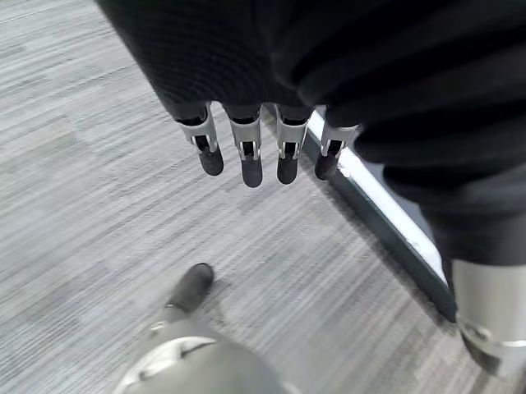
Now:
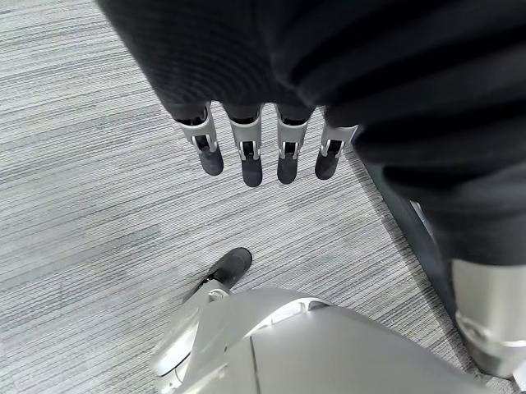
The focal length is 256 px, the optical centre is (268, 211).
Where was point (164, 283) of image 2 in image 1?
[125, 320]
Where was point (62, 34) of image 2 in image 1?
out of view
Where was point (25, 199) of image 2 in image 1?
out of view
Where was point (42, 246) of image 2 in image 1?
out of view
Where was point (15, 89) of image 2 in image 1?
out of view
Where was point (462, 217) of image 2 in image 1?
on the gripper
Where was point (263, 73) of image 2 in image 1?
on the gripper
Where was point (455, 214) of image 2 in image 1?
on the gripper
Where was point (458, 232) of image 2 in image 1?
on the gripper
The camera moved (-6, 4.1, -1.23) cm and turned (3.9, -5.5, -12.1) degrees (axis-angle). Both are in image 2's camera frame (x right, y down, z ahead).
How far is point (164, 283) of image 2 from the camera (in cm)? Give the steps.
Match in image 1: (125, 320)
Lens distortion: small
Without the rotation = (125, 320) rotated by (-3.9, 5.5, 12.1) degrees = (132, 305)
Disparity in x = 132 - 164 = -32 px
Pixels from centre = 132 - 268 = -136 px
Depth = (focal length · move right - pixels from centre · move ahead) / disparity = (256 · (-6) - (-136) · (-1.23)) / (-32) = (-1536 - 167.28) / (-32) = -1703.28 / (-32) = 53.2 cm
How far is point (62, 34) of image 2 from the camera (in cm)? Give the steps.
Match in image 1: out of view, so can't triangulate
Depth ≈ 57.6 cm
